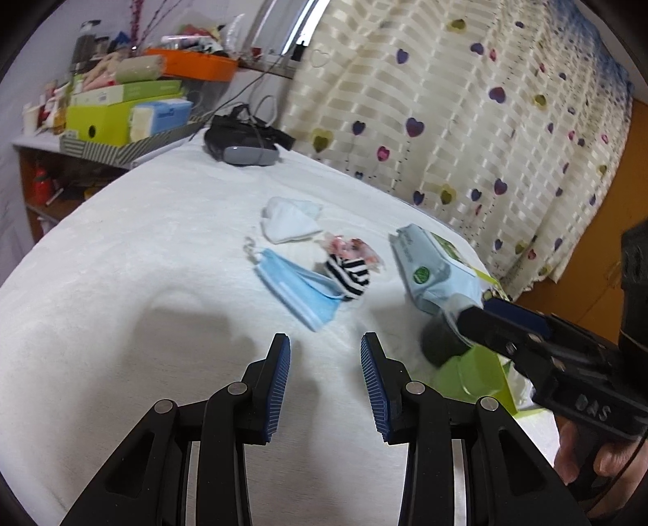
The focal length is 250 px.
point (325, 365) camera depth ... 190 mm
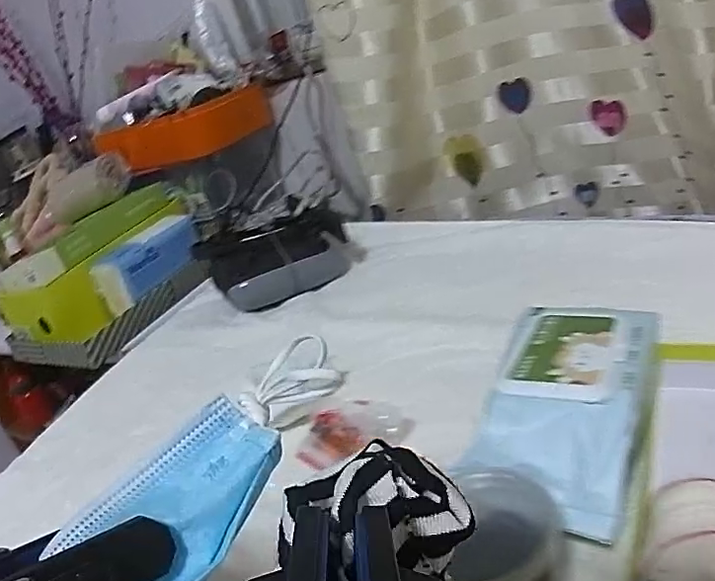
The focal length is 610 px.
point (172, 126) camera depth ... 877 mm
